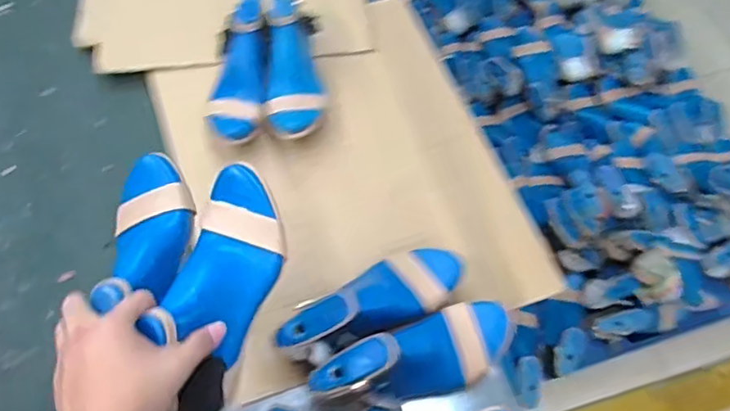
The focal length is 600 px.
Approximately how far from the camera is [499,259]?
836 mm

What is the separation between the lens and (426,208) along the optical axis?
2.755 feet

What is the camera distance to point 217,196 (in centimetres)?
58.0

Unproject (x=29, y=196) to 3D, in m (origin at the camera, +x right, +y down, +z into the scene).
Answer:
(-0.507, -0.014, 0.863)

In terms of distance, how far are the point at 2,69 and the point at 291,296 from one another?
0.632 m

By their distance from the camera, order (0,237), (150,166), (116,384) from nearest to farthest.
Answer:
(116,384)
(150,166)
(0,237)

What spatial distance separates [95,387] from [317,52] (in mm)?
654

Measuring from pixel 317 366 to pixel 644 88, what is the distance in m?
1.546

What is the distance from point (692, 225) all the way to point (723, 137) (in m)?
0.291

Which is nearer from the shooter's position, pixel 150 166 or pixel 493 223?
pixel 150 166

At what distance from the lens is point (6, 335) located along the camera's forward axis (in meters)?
0.792

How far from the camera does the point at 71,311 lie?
487 mm

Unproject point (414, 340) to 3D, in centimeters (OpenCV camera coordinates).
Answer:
(5.8, 15.9, 72.4)

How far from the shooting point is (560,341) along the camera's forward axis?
142.9 cm

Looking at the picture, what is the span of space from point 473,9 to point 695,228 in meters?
0.892

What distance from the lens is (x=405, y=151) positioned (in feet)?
2.843

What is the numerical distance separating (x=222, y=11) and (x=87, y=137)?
31.2cm

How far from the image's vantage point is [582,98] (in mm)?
1844

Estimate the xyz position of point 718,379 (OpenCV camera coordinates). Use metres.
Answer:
(0.906, 0.446, 1.647)

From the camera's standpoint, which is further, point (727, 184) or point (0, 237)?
point (727, 184)

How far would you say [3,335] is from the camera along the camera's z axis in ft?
2.589

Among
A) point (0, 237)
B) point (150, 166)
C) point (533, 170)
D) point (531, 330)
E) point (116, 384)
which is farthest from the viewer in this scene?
point (533, 170)

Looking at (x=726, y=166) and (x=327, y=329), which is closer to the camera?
(x=327, y=329)
